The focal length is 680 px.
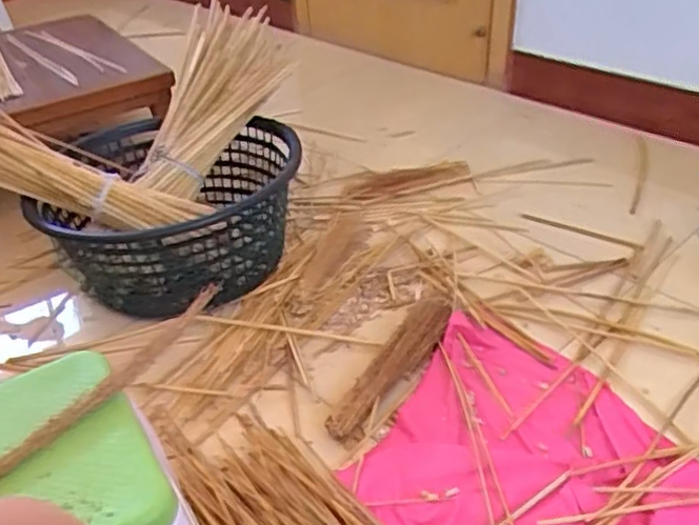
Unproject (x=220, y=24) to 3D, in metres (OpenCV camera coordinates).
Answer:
(-0.274, -0.501, 1.454)

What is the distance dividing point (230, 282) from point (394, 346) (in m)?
0.328

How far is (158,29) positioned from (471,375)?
219.4cm

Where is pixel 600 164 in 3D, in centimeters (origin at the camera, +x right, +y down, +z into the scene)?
(59.1, -22.8, 163.7)

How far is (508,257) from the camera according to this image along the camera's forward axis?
1.309 metres

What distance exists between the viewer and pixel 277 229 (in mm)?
1264

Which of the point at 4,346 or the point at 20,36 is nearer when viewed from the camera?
the point at 4,346

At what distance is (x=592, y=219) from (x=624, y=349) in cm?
39.6

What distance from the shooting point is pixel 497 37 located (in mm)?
1999

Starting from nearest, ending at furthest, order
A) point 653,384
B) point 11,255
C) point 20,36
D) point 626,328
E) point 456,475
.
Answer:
point 456,475, point 653,384, point 626,328, point 11,255, point 20,36

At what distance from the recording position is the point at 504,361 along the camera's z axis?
1095mm

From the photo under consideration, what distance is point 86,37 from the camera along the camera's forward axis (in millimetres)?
1920

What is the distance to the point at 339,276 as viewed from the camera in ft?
4.148

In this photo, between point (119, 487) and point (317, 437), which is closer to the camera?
point (119, 487)

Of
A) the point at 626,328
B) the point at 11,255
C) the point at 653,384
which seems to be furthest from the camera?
the point at 11,255

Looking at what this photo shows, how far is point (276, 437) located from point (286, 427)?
0.089ft

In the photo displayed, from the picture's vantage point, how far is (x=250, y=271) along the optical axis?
122.1cm

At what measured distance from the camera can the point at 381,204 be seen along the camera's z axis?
4.869 feet

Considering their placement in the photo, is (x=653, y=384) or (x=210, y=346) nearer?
(x=653, y=384)

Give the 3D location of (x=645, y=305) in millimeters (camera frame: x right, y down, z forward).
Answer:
(509, 76, 1181)

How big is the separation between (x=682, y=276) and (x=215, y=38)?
3.285 feet

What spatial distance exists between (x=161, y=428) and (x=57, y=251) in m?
0.530

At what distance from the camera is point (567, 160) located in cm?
165.1
